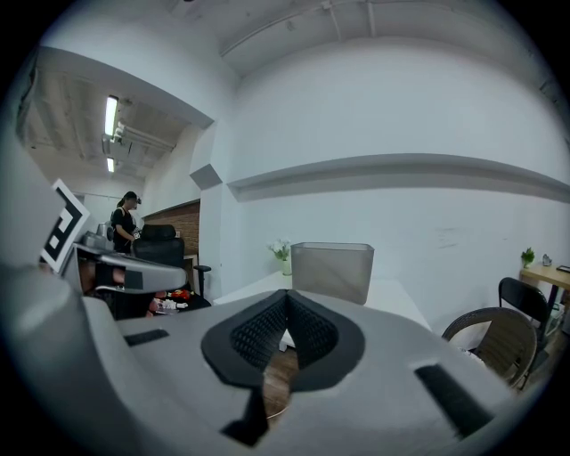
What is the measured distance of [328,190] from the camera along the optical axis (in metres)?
0.904

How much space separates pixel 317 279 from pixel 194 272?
1789mm

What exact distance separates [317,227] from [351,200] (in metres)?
0.292

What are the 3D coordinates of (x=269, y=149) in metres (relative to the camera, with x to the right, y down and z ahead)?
(-0.126, -0.584, 0.944)

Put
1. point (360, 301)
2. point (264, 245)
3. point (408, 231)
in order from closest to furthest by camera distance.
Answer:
point (360, 301)
point (408, 231)
point (264, 245)

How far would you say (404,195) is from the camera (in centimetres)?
67.5

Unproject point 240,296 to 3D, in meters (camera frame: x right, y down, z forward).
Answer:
(-0.211, 0.332, 0.572)

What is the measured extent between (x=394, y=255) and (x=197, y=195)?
200.5cm

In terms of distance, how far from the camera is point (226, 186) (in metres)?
1.165

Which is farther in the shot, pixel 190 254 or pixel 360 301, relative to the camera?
pixel 190 254

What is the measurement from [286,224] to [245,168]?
57.6 cm

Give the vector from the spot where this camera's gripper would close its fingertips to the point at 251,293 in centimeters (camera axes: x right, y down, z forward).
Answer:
(-16.1, 27.9, 49.9)

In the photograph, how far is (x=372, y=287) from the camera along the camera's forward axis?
0.622 metres

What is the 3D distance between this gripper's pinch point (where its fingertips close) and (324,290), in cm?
49.7

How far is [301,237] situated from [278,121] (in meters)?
0.944

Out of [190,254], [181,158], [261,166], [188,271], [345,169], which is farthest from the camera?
[181,158]

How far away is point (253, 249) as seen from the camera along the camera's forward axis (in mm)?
1165

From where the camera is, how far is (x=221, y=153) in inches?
42.69

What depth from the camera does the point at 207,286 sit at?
1182 millimetres

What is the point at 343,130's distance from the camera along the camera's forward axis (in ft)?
2.300

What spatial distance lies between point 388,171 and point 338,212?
17.33 inches

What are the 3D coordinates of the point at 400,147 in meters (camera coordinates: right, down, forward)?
(0.640, -0.438, 0.553)

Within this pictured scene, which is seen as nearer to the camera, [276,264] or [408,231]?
[408,231]

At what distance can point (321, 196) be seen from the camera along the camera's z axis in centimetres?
92.3

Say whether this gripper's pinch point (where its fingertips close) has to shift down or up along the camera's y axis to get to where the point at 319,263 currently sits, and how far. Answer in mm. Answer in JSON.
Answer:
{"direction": "down", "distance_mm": 101}

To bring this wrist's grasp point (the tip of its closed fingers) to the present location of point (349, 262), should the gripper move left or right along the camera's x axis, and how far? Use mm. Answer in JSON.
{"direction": "right", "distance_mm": 251}
